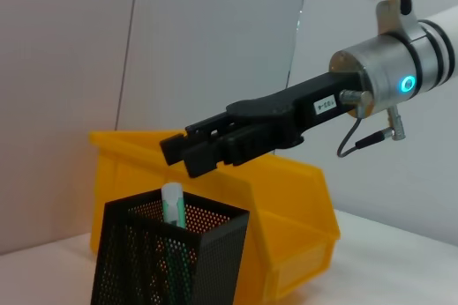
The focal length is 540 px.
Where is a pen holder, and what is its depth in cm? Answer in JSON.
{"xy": [163, 290], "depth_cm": 32.8}
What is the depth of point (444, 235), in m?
0.84
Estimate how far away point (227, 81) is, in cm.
75.5
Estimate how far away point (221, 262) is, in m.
0.35
